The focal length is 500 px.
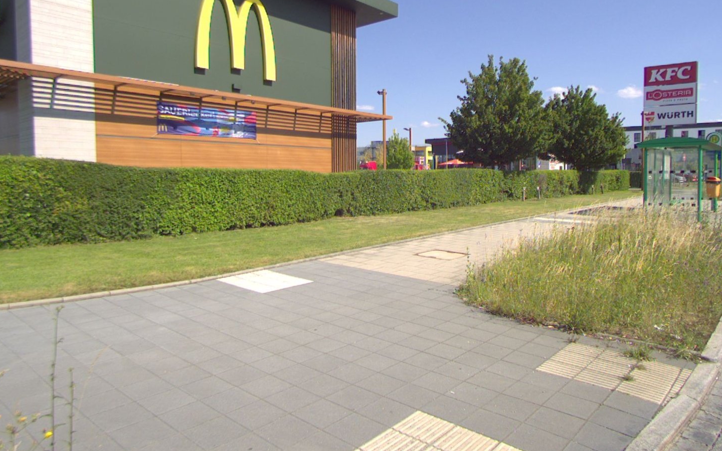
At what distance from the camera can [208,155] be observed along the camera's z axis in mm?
17910

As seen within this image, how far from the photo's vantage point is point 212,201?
37.8 ft

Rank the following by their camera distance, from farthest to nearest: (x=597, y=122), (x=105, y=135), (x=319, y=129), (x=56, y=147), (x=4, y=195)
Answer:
(x=597, y=122), (x=319, y=129), (x=105, y=135), (x=56, y=147), (x=4, y=195)

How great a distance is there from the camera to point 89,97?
1495cm

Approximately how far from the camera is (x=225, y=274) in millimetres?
7281

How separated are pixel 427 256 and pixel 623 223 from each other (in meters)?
3.61

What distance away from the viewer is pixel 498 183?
21.7 metres

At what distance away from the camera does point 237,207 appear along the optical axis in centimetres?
1197

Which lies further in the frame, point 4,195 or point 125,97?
point 125,97

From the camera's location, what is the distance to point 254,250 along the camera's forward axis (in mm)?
9226

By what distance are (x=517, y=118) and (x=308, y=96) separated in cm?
939

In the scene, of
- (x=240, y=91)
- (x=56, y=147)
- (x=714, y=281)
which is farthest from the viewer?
(x=240, y=91)

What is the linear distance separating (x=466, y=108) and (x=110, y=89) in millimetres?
15349

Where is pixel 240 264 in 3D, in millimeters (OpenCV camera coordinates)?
(-1879, 584, 7887)

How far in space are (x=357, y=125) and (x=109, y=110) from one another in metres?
11.2

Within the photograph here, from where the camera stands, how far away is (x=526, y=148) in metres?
22.0

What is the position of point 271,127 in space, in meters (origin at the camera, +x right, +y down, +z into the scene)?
(-3.58, -3.79, 19.89)

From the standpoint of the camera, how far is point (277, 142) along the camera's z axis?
2015 centimetres

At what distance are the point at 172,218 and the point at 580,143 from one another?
25.5 meters

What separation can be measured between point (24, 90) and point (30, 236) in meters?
7.31

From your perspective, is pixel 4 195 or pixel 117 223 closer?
pixel 4 195

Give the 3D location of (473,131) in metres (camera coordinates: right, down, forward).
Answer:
(5.07, -4.07, 22.12)
